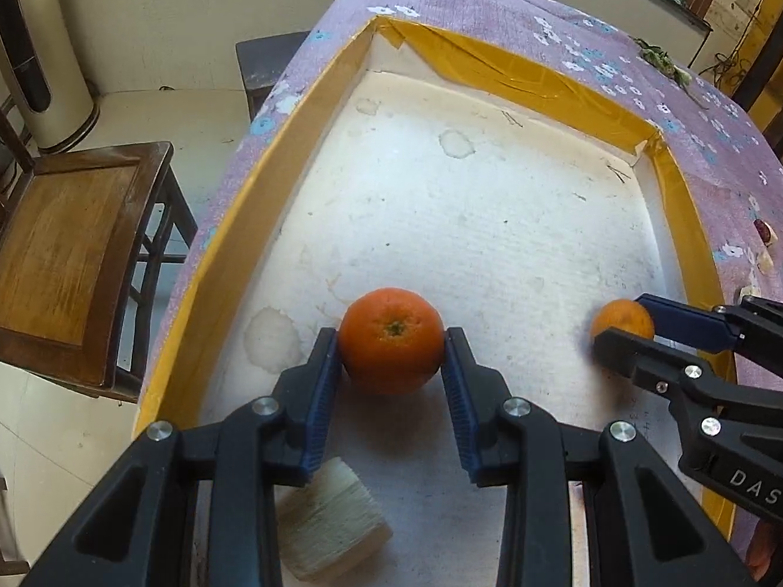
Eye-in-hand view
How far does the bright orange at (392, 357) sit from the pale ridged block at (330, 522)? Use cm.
5 cm

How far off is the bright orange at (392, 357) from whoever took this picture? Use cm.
10 cm

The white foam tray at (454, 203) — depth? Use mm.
175 mm

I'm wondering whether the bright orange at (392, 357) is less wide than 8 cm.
Yes

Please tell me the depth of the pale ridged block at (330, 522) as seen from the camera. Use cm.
7 cm

